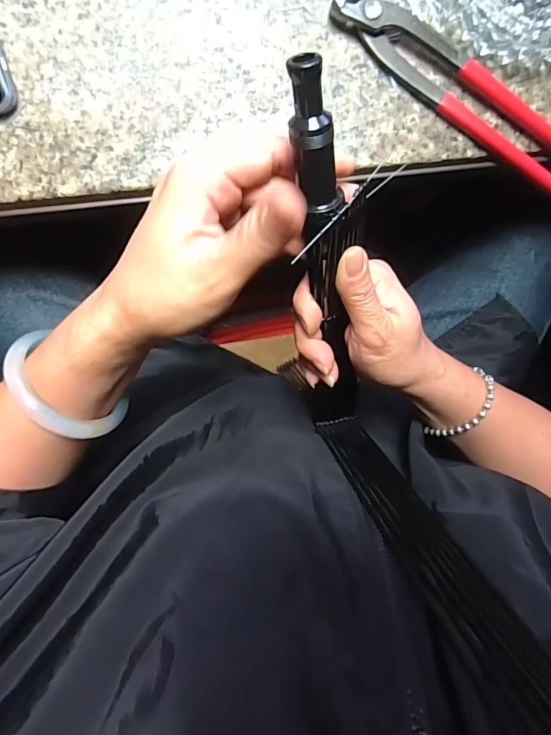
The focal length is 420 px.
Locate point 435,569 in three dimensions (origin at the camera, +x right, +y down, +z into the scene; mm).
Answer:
(78, 96, 216)

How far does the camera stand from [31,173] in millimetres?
255

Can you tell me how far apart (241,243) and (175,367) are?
1.023ft

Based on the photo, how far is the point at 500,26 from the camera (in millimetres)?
244

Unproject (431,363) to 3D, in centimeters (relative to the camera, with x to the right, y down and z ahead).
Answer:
(9.9, -0.5, 26.5)

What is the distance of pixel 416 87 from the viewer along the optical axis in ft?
0.840

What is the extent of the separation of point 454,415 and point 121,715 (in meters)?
0.232

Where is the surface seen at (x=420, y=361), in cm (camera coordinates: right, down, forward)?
(8.9, -0.6, 25.7)

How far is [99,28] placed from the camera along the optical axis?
242mm

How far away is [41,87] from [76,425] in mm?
211

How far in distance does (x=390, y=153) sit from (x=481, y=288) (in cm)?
22.3

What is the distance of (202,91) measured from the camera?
0.832 ft

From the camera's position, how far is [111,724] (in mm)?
161

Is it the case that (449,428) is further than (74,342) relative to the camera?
Yes

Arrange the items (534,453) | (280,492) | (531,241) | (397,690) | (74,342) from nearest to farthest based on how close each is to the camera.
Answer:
(397,690), (74,342), (280,492), (534,453), (531,241)

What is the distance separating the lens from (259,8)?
0.246 metres

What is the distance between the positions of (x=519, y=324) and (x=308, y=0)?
0.353m

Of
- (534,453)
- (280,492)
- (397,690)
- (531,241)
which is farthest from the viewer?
(531,241)

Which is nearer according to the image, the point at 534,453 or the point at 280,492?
the point at 280,492

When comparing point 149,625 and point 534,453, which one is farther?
point 534,453

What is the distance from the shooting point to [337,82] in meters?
0.258

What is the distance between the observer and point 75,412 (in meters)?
0.225
